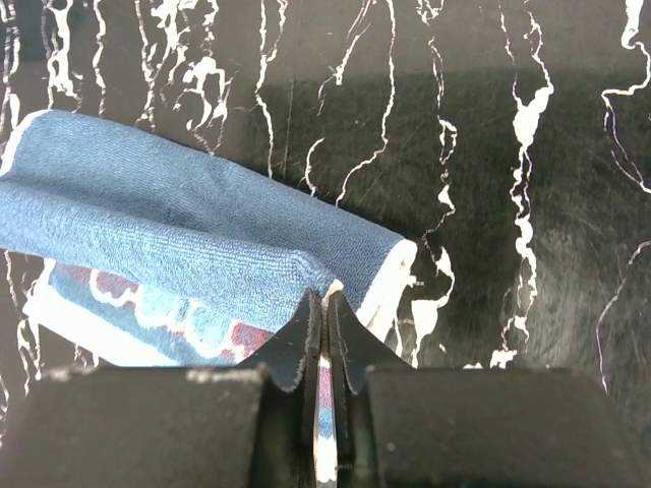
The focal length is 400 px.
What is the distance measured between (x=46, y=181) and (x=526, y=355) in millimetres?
290

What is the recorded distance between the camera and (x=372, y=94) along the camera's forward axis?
0.697ft

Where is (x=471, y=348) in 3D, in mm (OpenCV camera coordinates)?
(72, 50, 200)

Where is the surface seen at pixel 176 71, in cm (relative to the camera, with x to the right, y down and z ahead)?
(-9.9, -11.5, 25.6)

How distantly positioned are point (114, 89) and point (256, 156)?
125 mm

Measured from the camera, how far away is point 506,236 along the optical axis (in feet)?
0.632

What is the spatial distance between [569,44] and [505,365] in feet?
0.504

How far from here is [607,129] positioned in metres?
0.176

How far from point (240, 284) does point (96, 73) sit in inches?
8.81

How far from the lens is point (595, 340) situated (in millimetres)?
181

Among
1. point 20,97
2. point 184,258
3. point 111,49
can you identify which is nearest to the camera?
point 184,258

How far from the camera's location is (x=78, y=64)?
0.286 meters

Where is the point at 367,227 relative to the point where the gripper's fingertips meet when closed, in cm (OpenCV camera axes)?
(2.0, -3.0, 4.4)

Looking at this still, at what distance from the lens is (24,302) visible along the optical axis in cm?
31.6

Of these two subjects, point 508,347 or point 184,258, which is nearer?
point 184,258

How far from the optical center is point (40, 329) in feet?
1.020

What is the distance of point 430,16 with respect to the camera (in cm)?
20.1

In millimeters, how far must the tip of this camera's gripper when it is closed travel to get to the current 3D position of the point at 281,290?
18

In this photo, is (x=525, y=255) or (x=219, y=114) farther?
(x=219, y=114)

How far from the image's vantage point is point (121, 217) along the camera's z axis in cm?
18.9

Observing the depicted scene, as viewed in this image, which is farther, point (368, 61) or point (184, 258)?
point (368, 61)

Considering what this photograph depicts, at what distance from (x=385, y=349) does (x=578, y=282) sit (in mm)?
138

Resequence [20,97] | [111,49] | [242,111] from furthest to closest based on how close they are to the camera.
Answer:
[20,97] → [111,49] → [242,111]

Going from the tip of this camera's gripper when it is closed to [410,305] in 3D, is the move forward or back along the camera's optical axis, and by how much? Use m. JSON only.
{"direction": "forward", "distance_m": 0.061}

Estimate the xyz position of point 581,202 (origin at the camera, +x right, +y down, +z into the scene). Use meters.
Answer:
(0.115, -0.021, 0.181)

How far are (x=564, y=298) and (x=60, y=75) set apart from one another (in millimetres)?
361

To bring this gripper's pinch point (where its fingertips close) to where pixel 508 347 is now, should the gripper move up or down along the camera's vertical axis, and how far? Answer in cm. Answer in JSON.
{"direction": "down", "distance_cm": 2.9}
